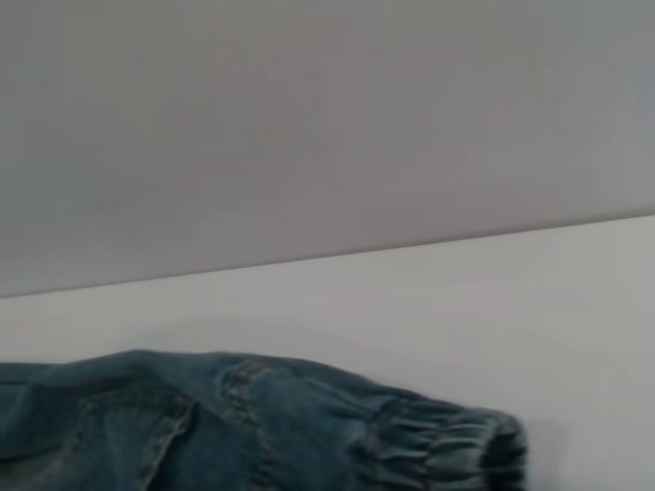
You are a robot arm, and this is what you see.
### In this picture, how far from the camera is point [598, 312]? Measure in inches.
11.3 in

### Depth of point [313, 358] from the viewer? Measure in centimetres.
33.5 cm

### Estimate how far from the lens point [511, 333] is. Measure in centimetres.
29.8 cm

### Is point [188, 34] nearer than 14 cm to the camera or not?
No

